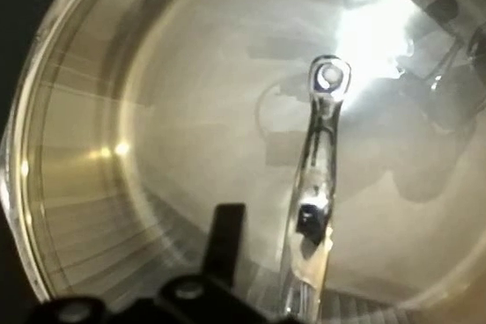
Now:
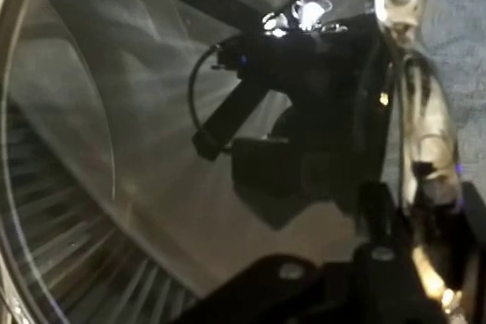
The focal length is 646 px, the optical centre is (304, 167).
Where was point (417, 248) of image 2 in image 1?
moved
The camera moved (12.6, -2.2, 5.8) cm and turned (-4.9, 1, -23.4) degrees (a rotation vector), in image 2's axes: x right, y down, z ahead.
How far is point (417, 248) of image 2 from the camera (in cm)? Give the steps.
Same point in image 1: it moved, so can't triangulate
Estimated depth ≈ 16.0 cm
